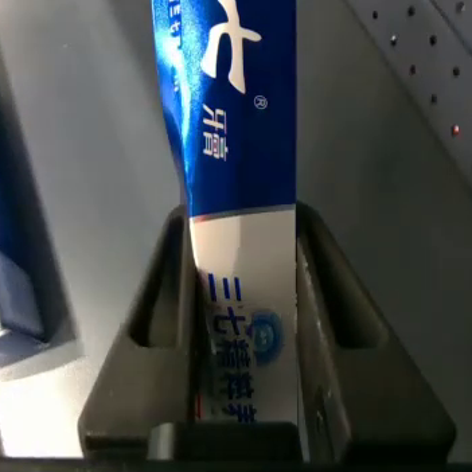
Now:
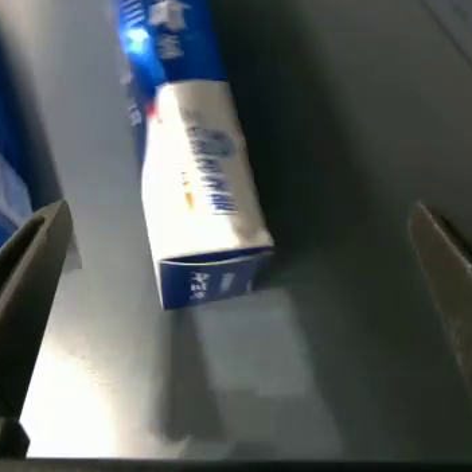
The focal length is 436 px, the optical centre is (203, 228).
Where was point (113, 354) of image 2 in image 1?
hidden
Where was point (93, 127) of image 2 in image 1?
[91, 214]
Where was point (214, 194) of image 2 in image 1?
hidden
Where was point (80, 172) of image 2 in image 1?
[78, 263]
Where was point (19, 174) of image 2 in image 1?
[19, 267]
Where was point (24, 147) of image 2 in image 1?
[22, 234]
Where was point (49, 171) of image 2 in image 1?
[47, 261]
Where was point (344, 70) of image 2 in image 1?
[328, 163]
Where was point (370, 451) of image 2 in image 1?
out of view
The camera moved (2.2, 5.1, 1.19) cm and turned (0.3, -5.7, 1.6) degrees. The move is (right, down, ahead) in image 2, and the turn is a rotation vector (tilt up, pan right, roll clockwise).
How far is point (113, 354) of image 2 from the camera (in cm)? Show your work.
Match in image 1: hidden, so can't triangulate
Depth ~ 19.5 cm
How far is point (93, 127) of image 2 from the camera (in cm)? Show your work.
Match in image 1: (91, 214)
Lens distortion: small
Corrected for the turn = (91, 214) rotated by (-0.3, 5.7, -1.6) degrees = (136, 219)
Shift in y = 219 - 127 = 92 px
Pixels from centre = 219 - 228 = -9 px
Depth = (focal length * move down - pixels from centre * move ahead) / shift = (436 * 5.1 - (-9) * 1.19) / 92 = (2223.6 - (-10.71)) / 92 = 2234.31 / 92 = 24.3 cm
